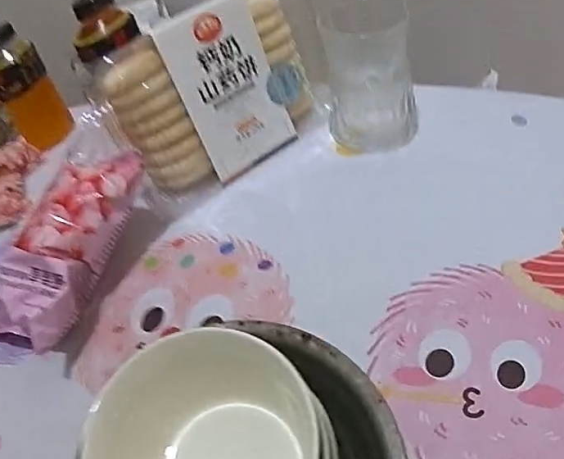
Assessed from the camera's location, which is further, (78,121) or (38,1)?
(38,1)

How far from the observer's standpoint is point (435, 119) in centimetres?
44.8

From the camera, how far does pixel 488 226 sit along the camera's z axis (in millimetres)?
353

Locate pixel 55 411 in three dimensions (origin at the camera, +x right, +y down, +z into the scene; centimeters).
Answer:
(-17.8, 12.5, 33.8)

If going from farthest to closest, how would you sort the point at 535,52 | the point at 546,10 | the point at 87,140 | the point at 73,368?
the point at 535,52 > the point at 546,10 > the point at 87,140 > the point at 73,368

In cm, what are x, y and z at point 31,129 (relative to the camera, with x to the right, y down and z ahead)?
(-30.8, -13.3, 55.5)

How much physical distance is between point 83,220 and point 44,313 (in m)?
0.072

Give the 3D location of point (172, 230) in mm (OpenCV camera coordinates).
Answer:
(-94, -1, 424)

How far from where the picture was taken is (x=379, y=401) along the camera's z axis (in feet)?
0.758

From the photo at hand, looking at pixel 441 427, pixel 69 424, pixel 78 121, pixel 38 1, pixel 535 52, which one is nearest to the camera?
pixel 441 427

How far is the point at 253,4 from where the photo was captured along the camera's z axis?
1.308 feet

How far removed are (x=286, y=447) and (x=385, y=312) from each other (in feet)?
0.420

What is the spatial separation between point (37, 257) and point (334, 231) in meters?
0.227

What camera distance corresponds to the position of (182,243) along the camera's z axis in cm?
41.1

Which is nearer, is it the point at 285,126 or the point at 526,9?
the point at 285,126

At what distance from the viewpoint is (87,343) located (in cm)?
37.0

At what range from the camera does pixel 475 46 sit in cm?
99.1

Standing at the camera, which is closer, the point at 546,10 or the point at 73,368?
the point at 73,368

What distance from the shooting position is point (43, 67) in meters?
0.531

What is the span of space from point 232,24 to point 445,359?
304 millimetres

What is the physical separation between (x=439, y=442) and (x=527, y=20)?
94.7 centimetres

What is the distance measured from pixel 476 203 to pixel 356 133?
12.0cm

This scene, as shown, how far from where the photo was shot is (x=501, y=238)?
0.344 m
